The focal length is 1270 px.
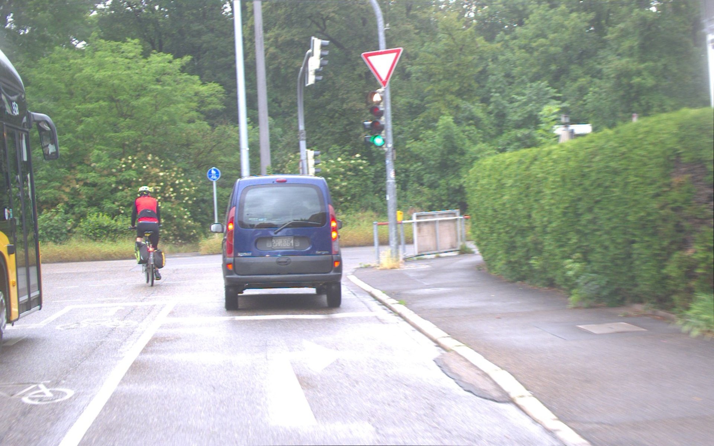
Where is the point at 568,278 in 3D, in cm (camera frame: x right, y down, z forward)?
(275, 76, 1634)

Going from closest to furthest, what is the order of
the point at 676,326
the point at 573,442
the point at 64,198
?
the point at 573,442
the point at 676,326
the point at 64,198

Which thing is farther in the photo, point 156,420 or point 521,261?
point 521,261

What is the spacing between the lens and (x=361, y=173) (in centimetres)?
4988

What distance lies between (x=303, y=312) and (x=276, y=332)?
8.66ft

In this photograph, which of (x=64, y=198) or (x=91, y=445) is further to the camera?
(x=64, y=198)

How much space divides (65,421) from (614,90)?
44082 mm

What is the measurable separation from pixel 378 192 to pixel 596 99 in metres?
11.3

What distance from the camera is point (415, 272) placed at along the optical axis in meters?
23.5

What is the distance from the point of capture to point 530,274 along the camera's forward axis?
19097 mm

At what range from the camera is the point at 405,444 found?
26.4ft

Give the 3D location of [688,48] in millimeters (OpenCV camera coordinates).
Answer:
(12666, -6396, 48278)

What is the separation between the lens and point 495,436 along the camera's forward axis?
27.1ft

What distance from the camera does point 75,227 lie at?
4120 centimetres

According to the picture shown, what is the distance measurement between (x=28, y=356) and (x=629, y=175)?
6514 millimetres

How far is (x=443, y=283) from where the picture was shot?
20.9 metres

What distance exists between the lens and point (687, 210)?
12.5 m

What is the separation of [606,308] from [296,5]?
36.8m

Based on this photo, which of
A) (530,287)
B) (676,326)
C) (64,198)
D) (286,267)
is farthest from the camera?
(64,198)

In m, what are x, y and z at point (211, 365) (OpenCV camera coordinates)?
(-1.33, 1.36, 11.83)

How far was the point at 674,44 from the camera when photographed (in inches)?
1911

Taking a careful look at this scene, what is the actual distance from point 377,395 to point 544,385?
1.29m

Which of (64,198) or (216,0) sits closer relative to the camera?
(64,198)
